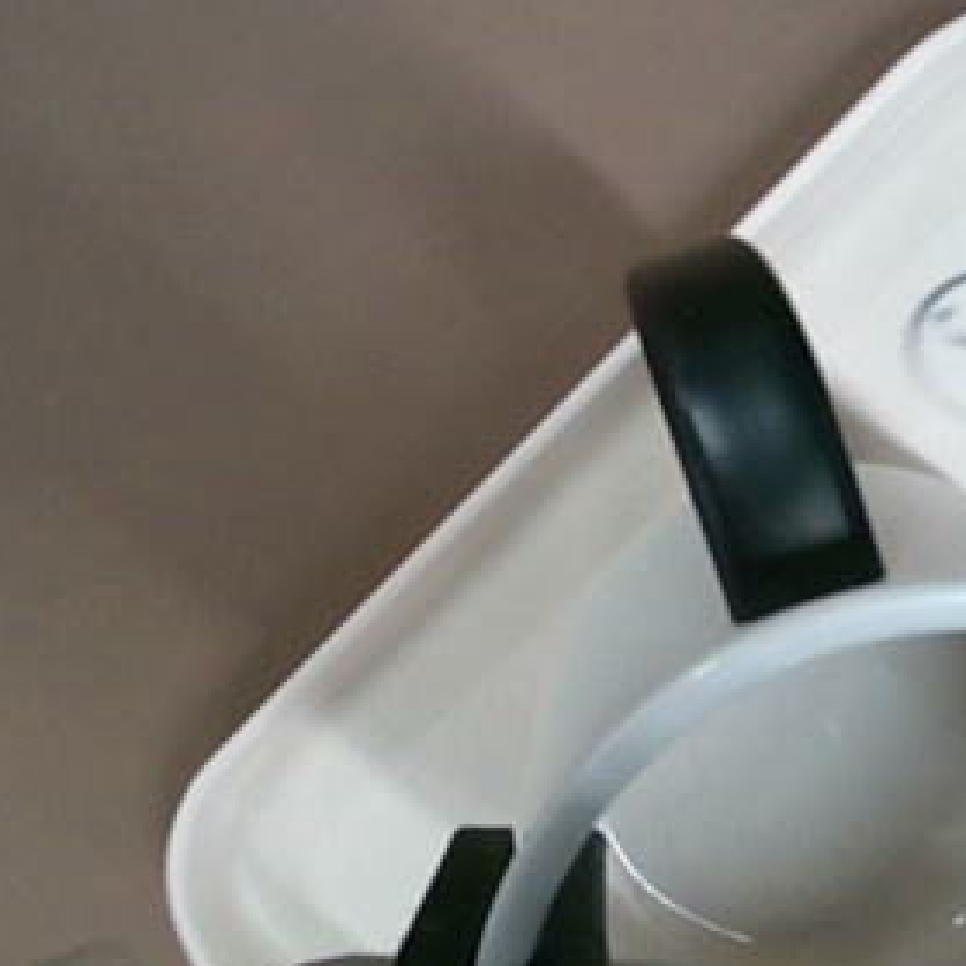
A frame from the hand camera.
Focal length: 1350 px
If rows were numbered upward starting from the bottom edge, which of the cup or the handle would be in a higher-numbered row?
The handle.
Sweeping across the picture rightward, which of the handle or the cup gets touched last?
The cup.
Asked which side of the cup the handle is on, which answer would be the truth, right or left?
Left.
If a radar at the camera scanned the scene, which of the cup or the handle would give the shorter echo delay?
The handle.
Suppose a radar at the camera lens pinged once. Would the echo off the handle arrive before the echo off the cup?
Yes.
